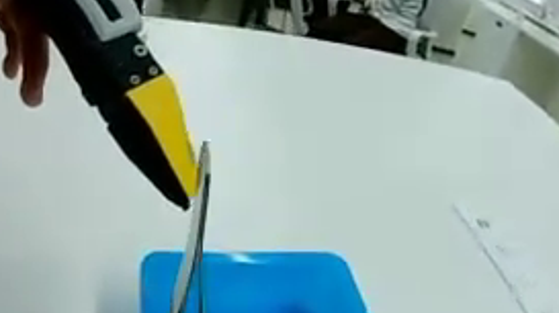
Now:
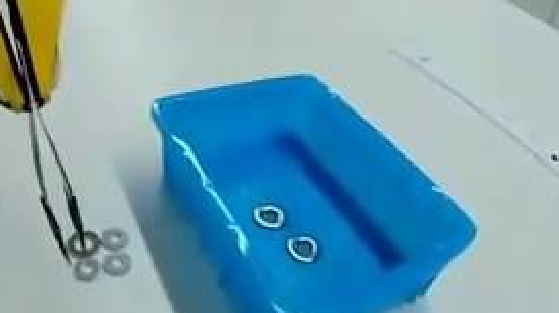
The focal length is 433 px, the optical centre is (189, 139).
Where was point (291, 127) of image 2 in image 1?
[303, 303]
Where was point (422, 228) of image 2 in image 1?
out of view
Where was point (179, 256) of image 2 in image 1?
out of view
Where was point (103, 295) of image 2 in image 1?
out of view
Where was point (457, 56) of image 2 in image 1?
[517, 219]
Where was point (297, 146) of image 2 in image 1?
out of view
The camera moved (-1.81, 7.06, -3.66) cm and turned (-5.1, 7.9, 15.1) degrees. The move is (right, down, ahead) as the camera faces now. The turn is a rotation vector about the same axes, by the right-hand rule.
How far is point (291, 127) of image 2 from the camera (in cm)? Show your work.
In image 1: (303, 303)
Lens distortion: too large to triangulate
Depth by eye ≈ 31.3 cm
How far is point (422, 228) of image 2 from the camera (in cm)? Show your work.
In image 1: out of view, so can't triangulate
Depth by eye ≈ 21.2 cm
